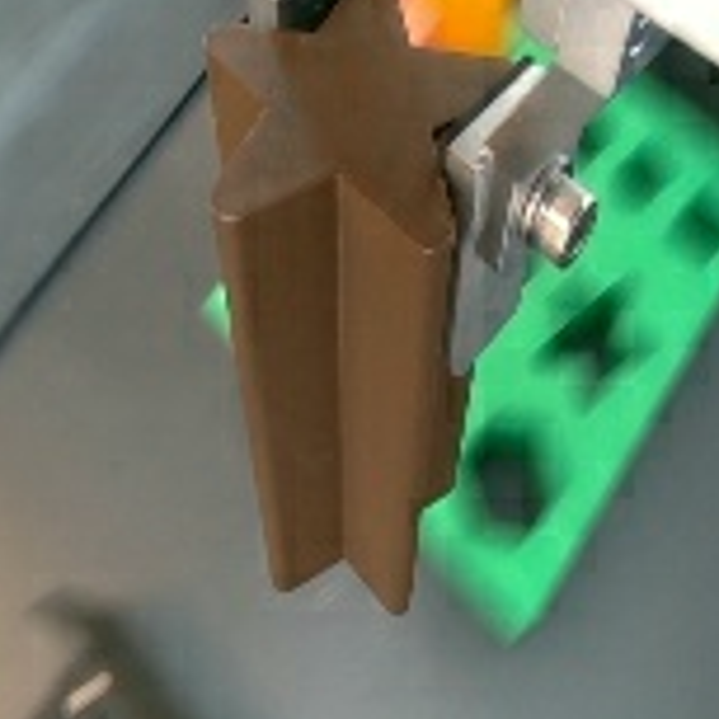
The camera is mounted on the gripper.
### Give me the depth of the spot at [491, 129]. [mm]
113 mm

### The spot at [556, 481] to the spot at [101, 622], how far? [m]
0.267 m

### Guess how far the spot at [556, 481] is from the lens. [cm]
38.3 cm

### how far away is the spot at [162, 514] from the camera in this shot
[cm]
46.3 cm

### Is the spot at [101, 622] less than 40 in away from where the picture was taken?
yes

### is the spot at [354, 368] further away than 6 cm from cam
yes

